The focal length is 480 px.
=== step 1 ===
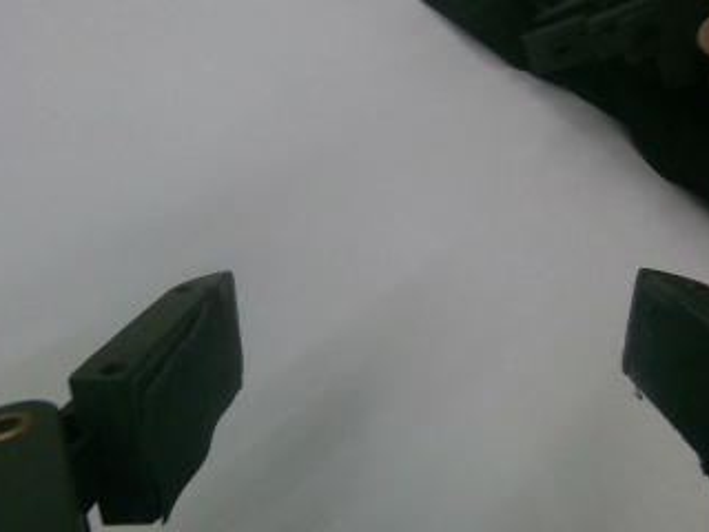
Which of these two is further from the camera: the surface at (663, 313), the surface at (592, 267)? the surface at (592, 267)
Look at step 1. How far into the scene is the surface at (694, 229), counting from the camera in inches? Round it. 9 inches
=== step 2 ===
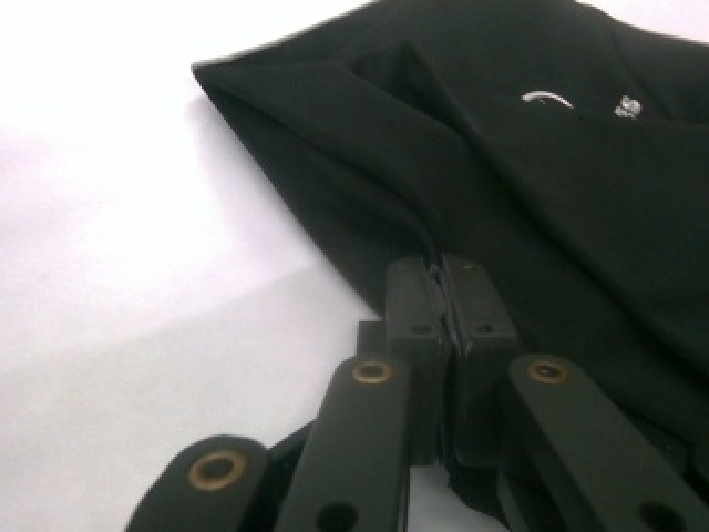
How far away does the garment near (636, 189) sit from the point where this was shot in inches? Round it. 5 inches
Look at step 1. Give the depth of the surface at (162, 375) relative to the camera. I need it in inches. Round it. 3 inches
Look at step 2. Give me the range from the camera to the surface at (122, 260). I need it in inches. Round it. 4 inches
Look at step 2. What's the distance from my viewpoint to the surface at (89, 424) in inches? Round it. 4 inches
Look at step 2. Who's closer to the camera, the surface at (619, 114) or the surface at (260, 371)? the surface at (260, 371)
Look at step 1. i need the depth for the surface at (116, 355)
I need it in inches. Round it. 3 inches
